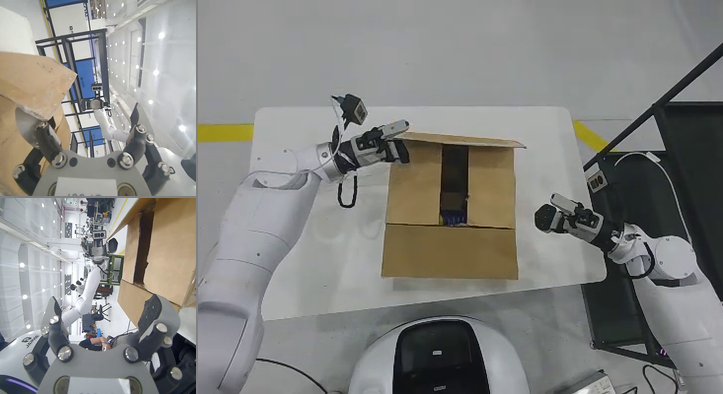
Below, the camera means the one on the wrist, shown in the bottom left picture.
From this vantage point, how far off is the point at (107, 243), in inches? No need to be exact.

14 in

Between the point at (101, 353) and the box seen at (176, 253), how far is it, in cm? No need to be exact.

20 cm

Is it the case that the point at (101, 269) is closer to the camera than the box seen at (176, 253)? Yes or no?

no

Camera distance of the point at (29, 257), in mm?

4031 mm

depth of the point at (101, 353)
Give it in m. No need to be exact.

0.06 m

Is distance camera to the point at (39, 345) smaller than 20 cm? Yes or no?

yes

